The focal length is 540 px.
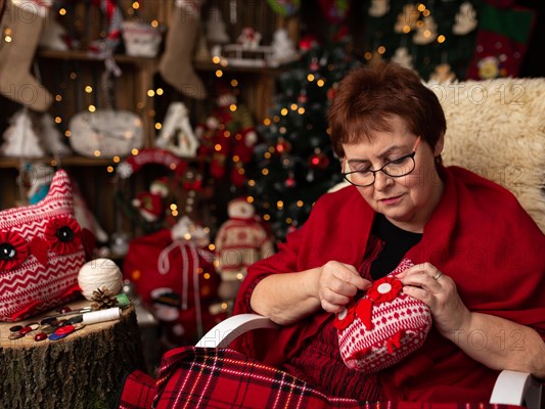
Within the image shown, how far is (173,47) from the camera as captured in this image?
310cm

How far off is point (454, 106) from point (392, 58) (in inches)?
74.9

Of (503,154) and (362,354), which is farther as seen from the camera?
(503,154)

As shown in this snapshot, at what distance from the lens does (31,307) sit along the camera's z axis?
5.14ft

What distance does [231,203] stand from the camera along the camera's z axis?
3098 millimetres

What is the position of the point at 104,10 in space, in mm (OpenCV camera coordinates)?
(-960, -1109, 3100)

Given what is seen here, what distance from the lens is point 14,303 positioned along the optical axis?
1548mm

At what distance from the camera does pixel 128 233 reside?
347 centimetres

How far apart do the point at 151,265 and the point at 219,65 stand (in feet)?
4.17

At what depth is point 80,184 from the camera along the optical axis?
3.35m

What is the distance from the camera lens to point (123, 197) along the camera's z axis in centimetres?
316

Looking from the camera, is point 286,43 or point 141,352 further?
point 286,43

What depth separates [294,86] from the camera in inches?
118

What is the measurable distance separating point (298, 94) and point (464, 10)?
1.06 m

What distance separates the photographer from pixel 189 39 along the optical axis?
10.3ft

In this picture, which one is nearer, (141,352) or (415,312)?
(415,312)

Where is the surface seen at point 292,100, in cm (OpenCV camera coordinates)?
(12, -59, 304)

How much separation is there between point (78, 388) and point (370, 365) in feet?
2.76

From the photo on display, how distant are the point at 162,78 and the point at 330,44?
109 centimetres

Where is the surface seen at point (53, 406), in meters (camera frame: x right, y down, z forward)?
(-0.60, 0.56, 1.49)

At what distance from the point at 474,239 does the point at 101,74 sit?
2.67m

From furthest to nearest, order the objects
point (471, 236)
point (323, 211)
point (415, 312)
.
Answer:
point (323, 211)
point (471, 236)
point (415, 312)

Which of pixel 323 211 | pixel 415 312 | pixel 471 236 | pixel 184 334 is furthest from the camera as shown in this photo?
pixel 184 334
